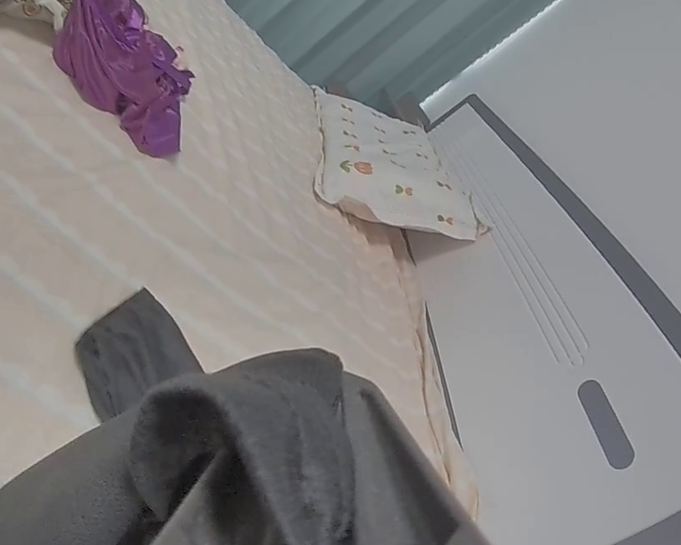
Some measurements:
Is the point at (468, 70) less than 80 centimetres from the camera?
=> No
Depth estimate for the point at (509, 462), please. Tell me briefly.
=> Depth: 69 centimetres.
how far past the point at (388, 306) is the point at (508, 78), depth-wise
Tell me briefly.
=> Looks like 47 centimetres.
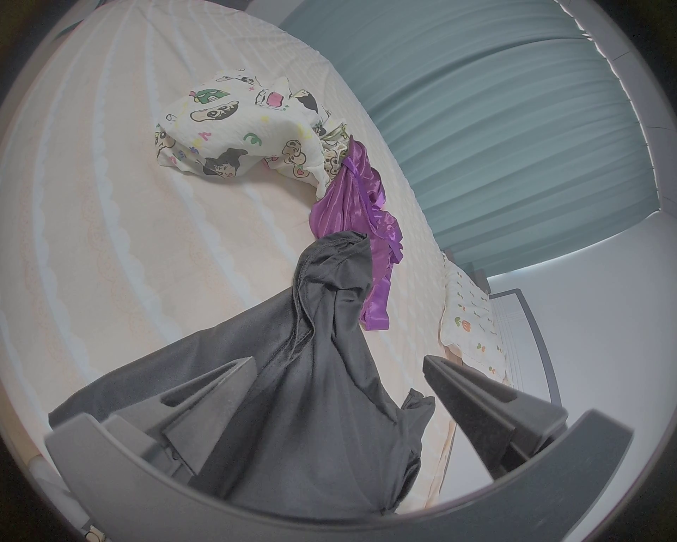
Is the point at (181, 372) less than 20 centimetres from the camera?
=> Yes
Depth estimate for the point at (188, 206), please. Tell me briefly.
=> Depth: 14 centimetres.
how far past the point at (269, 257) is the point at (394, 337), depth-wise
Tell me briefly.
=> Looks like 15 centimetres.
